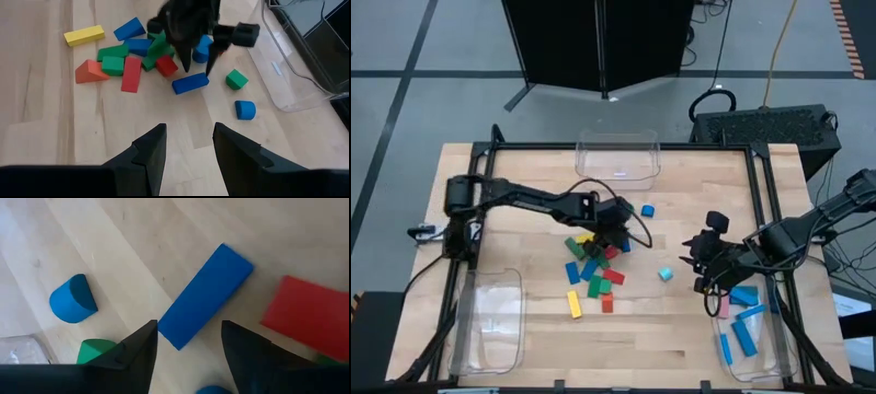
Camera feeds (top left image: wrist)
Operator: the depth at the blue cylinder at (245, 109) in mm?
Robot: 335 mm.
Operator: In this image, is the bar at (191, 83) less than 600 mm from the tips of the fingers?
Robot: Yes.
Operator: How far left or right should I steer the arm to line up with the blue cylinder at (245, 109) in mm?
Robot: 120 mm right.
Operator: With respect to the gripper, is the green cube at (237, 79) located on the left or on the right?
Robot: Right.
